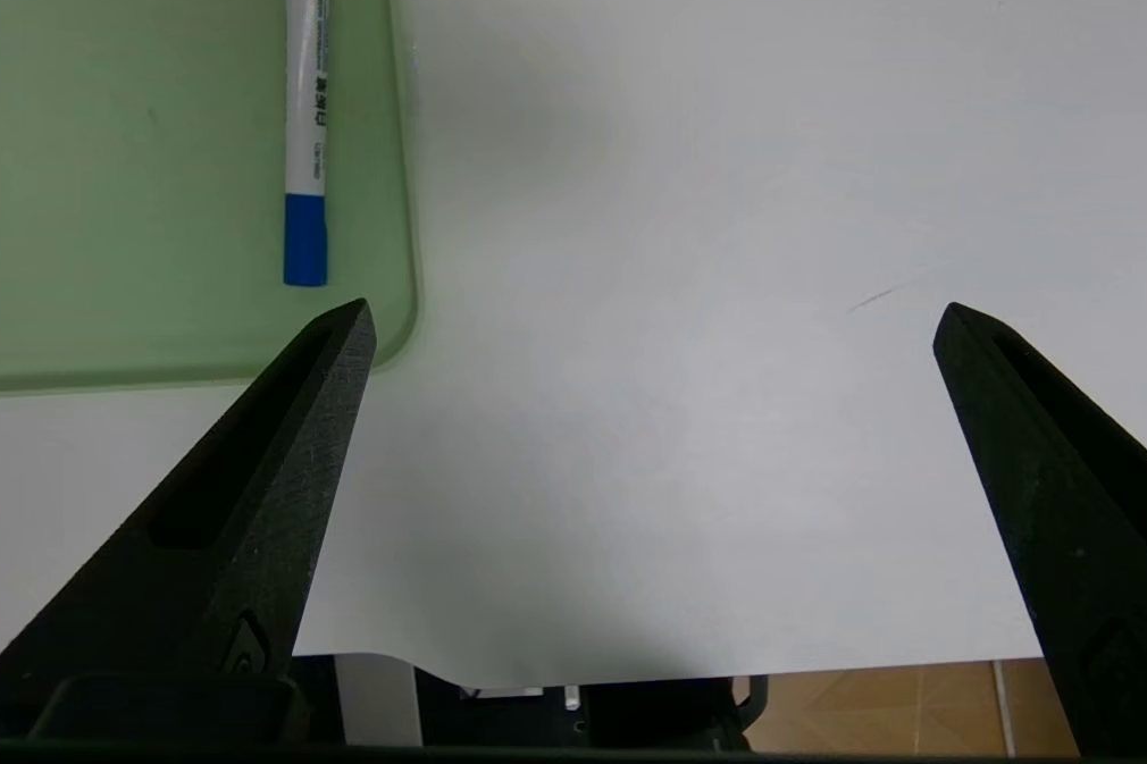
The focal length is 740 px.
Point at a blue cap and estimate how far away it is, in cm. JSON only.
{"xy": [307, 245], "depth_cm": 30.5}
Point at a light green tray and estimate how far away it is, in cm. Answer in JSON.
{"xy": [69, 67], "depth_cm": 30.0}
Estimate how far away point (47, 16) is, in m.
0.296
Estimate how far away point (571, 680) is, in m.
0.372
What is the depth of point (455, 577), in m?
0.357
